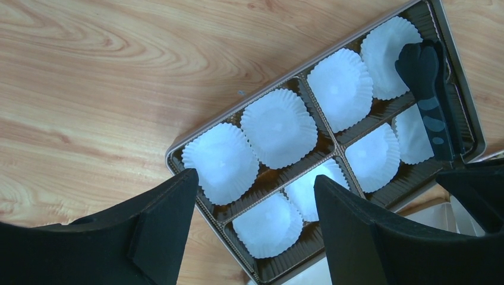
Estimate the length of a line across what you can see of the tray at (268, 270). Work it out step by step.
True size: about 32.1 cm
Opposite edges: (208, 223), (463, 71)
Size in pixels = sqrt((463 - 208)^2 + (223 - 71)^2) = 297 px
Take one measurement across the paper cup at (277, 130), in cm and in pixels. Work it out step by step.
True size: about 7.6 cm
Opposite edges: (251, 146), (308, 112)
Size in pixels = sqrt((308 - 251)^2 + (146 - 112)^2) = 66 px
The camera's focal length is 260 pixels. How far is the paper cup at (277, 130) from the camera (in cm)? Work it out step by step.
Distance from the camera = focal length * true size / size in pixels = 260 * 7.6 / 66 = 29.9 cm
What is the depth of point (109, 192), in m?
0.296
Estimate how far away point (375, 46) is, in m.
0.301
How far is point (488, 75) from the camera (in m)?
0.350
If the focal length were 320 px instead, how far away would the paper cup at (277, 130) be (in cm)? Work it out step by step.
Distance from the camera = focal length * true size / size in pixels = 320 * 7.6 / 66 = 36.8 cm
